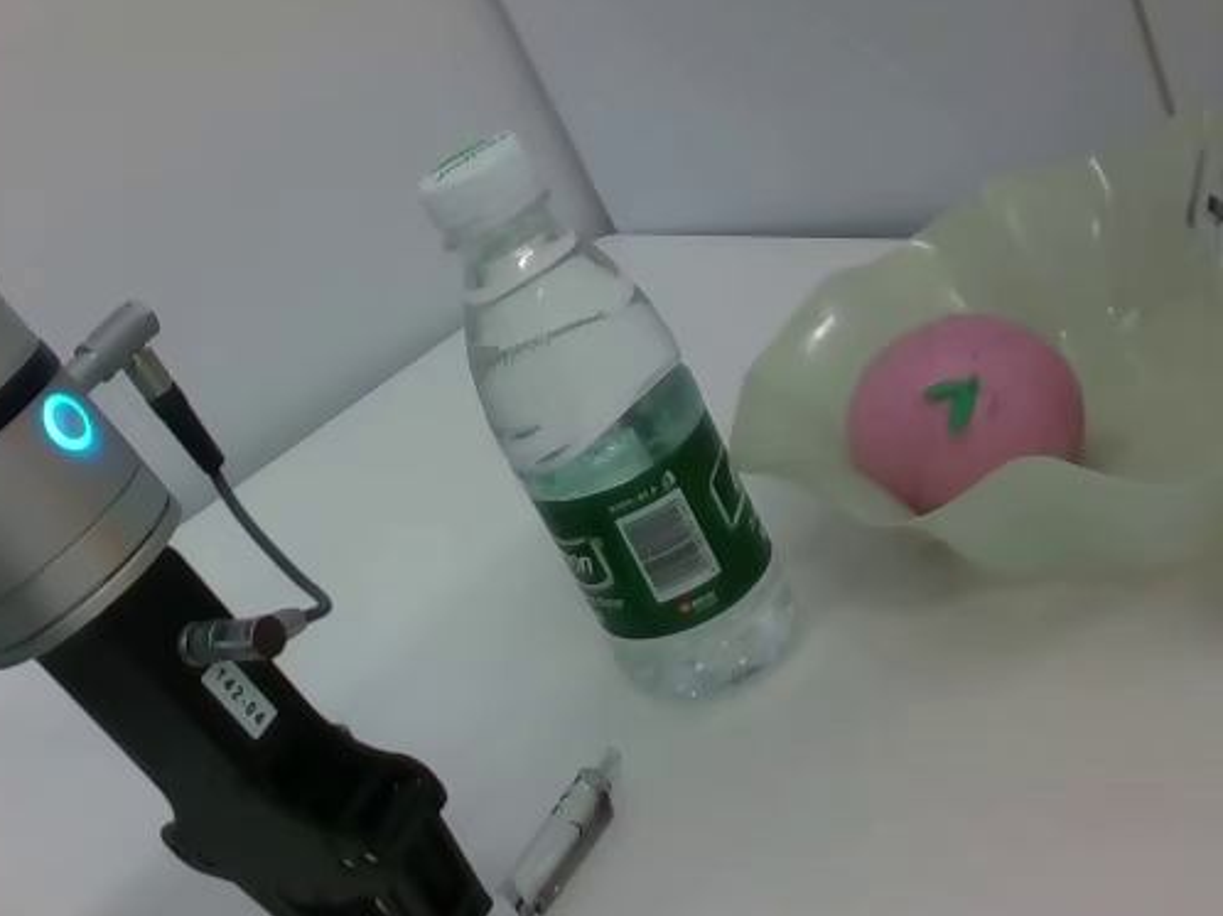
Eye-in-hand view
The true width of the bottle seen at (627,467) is 2.3 inches.
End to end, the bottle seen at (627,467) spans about 7.0 inches.
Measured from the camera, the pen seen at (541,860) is 16.5 inches away.
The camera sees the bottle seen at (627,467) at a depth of 16.5 inches.
